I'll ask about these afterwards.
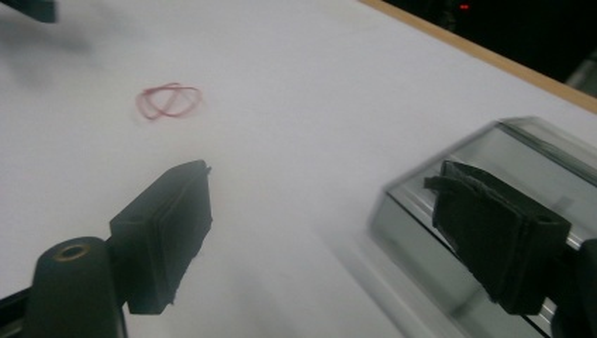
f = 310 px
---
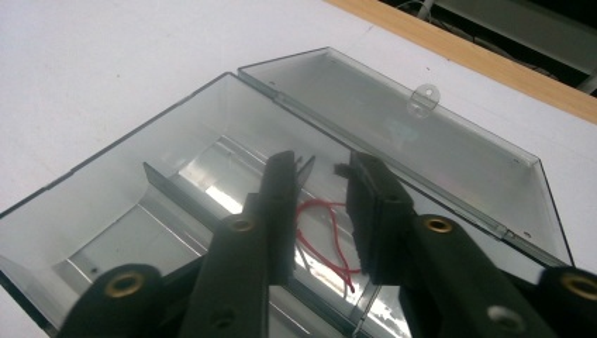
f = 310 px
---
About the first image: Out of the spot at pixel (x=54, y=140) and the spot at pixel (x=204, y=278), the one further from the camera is the spot at pixel (x=54, y=140).
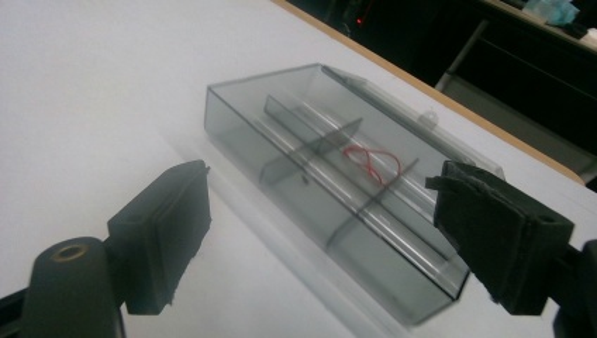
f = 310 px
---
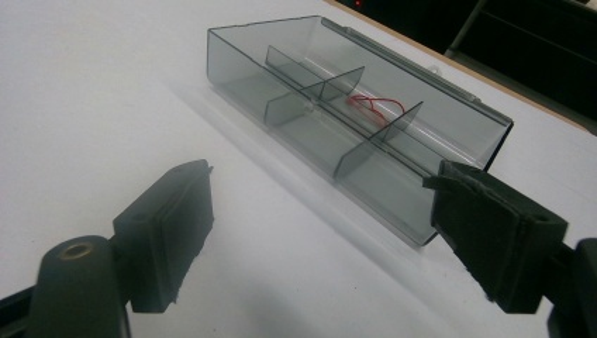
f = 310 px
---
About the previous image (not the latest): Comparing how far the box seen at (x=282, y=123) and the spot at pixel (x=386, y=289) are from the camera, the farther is the box seen at (x=282, y=123).
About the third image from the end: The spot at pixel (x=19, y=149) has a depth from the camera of 16.5 cm.
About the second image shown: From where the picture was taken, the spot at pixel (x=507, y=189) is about 20.5 cm away.
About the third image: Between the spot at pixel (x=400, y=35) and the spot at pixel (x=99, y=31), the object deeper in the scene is the spot at pixel (x=400, y=35).
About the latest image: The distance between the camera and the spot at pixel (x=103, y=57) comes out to 22.4 cm.
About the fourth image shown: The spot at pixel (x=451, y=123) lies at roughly 24.3 cm from the camera.
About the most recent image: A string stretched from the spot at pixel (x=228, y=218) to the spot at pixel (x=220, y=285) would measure 3.4 cm.
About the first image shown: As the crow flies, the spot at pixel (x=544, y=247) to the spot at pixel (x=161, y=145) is 21.9 cm.
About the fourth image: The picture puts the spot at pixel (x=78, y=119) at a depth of 17.5 cm.
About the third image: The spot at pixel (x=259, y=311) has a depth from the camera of 15.2 cm.
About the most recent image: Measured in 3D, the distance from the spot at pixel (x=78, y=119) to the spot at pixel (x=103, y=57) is 7.5 cm.
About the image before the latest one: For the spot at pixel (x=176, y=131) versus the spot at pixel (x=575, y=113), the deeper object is the spot at pixel (x=575, y=113).
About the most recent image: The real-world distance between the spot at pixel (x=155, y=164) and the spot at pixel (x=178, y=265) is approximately 10.7 cm.
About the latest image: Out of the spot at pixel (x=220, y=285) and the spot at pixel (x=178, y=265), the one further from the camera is the spot at pixel (x=220, y=285).
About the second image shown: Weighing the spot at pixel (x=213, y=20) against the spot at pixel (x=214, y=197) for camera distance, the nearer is the spot at pixel (x=214, y=197).
